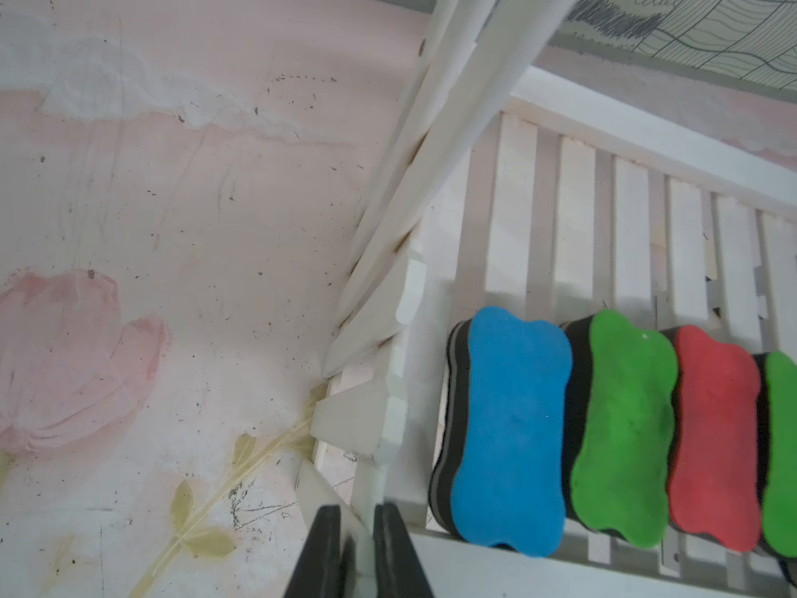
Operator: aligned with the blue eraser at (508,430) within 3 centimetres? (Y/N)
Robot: N
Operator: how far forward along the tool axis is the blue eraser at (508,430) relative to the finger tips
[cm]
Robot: 2.6 centimetres
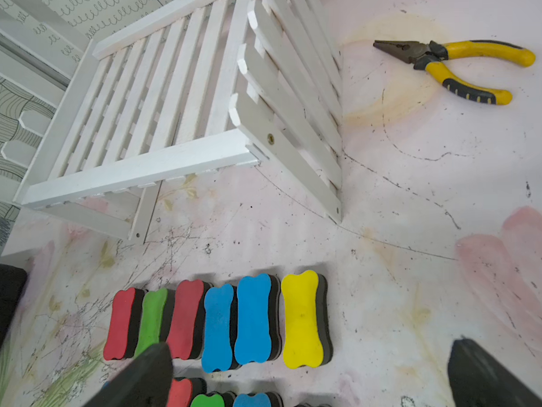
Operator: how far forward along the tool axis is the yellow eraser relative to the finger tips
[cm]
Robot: 11.8 centimetres
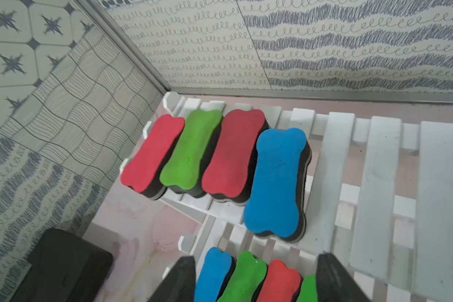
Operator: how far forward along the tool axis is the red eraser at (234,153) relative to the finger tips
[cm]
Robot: 9.7 centimetres
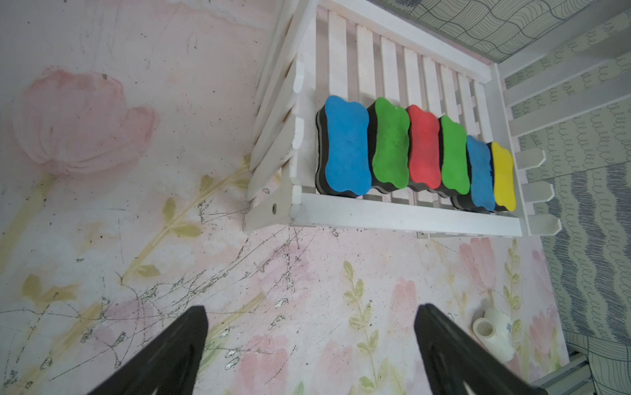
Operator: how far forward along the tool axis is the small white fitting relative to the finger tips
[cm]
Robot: 15.8 centimetres
